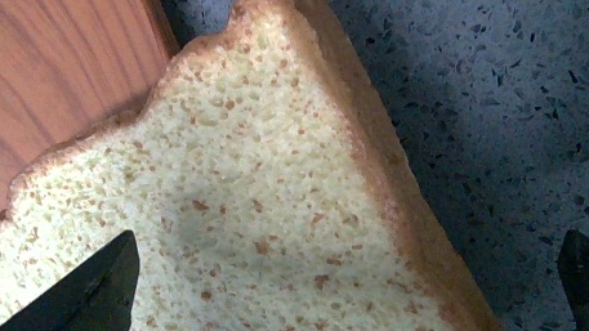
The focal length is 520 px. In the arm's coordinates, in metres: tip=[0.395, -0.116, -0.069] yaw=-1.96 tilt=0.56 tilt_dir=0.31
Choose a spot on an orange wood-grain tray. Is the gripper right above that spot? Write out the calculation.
Orange wood-grain tray: at (27, 32)
Where the gripper would land: (335, 243)
Offset right in the image ≈ -0.101 m
Offset up in the image ≈ 0.044 m
Image right, in the arm's axes = (cos(yaw), sin(yaw)) = (cos(-1.96), sin(-1.96)) = (-0.379, -0.925)
Image up, in the arm's axes = (-sin(yaw), cos(yaw)) = (0.925, -0.379)
Move = offset right × image right + offset up × image up = -0.101 × (-0.379, -0.925) + 0.044 × (0.925, -0.379) = (0.079, 0.077) m
Goal = tip + move = (0.395, -0.116) + (0.079, 0.077) = (0.474, -0.039) m
Length of the move = √(0.079² + 0.077²) = 0.110 m
Lined up (within 0.02 m)? 0.110 ≥ 0.02, so no
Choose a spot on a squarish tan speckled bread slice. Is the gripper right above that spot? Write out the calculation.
Squarish tan speckled bread slice: at (308, 299)
Where the gripper would land: (335, 243)
Offset right in the image ≈ -0.002 m
Offset up in the image ≈ -0.007 m
Image right, in the arm's axes = (cos(yaw), sin(yaw)) = (cos(-1.96), sin(-1.96)) = (-0.379, -0.925)
Image up, in the arm's axes = (-sin(yaw), cos(yaw)) = (0.925, -0.379)
Move = offset right × image right + offset up × image up = -0.002 × (-0.379, -0.925) + (-0.007) × (0.925, -0.379) = (-0.006, 0.005) m
Goal = tip + move = (0.395, -0.116) + (-0.006, 0.005) = (0.389, -0.111) m
Length of the move = √((-0.006)² + 0.005²) = 0.008 m
Lined up (within 0.02 m)? 0.008 < 0.02, so yes
